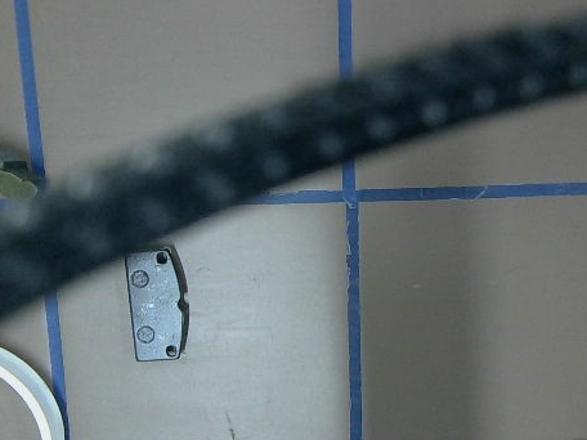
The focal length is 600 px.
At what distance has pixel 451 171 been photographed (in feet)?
1.512

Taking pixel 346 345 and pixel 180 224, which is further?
pixel 346 345

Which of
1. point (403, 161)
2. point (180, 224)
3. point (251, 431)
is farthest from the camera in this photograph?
point (251, 431)

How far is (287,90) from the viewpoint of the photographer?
0.461 metres

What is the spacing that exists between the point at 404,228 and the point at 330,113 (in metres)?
0.280

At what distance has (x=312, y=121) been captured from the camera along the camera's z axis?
0.196 m

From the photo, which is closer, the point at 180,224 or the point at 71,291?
the point at 180,224

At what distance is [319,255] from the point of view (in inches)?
18.64

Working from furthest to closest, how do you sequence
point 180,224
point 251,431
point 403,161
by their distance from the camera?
point 251,431, point 403,161, point 180,224

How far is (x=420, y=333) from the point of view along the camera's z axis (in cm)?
47.7

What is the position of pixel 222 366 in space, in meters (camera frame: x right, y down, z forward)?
(-0.058, 0.119, 0.489)

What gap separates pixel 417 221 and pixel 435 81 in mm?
243

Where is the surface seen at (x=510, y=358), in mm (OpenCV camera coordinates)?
(178, 114, 475)

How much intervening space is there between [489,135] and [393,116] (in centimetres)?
27.5

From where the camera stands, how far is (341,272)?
0.474 metres

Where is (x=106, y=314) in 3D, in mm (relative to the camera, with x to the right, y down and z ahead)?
(-150, 76, 489)

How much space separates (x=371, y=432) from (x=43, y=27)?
0.408 meters

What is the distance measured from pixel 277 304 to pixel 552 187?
0.779 feet

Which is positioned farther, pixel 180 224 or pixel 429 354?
pixel 429 354

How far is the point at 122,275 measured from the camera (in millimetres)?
484

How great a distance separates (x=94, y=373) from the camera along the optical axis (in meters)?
0.495

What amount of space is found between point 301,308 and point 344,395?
0.082 meters

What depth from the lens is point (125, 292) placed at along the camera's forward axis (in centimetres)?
48.6
